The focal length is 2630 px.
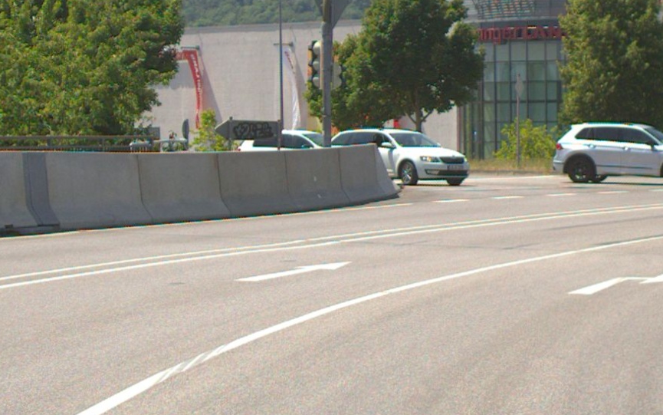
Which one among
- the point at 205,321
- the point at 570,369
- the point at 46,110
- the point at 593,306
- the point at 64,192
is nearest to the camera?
the point at 570,369

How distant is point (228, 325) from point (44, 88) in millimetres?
32245

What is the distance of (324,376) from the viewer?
17529mm

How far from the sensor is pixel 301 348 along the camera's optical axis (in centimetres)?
1952

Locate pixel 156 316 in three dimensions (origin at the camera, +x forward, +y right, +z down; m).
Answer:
(22.53, -1.50, 0.93)

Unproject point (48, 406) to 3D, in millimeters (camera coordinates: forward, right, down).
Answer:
(15277, -1650, 1154)

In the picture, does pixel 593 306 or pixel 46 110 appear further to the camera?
pixel 46 110

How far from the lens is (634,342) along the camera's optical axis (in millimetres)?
20996

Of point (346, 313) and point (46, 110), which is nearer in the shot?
point (346, 313)

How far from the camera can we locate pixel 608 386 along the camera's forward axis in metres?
17.3

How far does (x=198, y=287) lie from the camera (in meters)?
26.9

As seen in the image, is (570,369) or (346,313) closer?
(570,369)

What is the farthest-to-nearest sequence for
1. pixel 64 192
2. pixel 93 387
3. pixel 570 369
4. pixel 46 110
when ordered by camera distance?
pixel 46 110, pixel 64 192, pixel 570 369, pixel 93 387

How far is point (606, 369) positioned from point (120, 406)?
455 cm

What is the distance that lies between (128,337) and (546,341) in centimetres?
330

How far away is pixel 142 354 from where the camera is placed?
1896 centimetres

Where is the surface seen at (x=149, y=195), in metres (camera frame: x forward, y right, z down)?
(42.74, -2.96, -0.19)

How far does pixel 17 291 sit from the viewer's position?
25.2 meters

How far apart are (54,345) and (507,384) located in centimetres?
386

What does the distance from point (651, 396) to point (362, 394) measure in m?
1.89

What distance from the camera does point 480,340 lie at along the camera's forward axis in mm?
20927

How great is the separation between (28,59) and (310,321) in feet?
100

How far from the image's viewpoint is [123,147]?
48.7m
